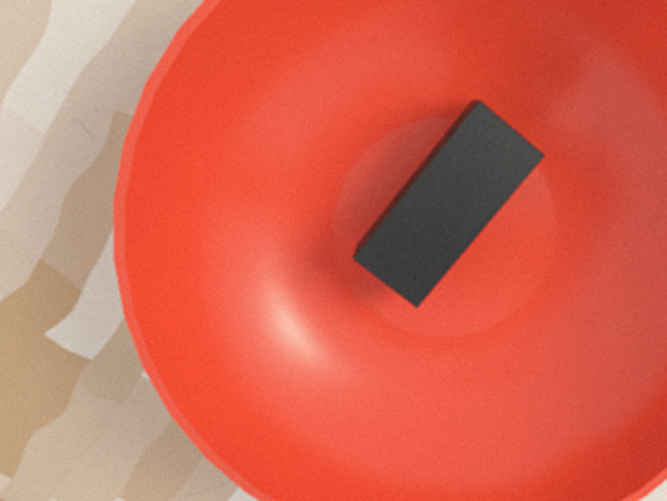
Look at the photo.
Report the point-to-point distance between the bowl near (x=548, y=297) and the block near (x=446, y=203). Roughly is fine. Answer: My estimate is 0.06 m.
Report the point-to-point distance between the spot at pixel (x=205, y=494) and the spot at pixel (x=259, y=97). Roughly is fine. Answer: My estimate is 0.15 m.
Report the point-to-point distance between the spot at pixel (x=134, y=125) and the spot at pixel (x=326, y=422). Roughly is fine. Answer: My estimate is 0.11 m.
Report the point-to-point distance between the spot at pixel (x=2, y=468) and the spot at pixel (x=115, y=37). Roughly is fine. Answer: My estimate is 0.16 m.
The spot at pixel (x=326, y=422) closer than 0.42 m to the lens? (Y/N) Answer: Y
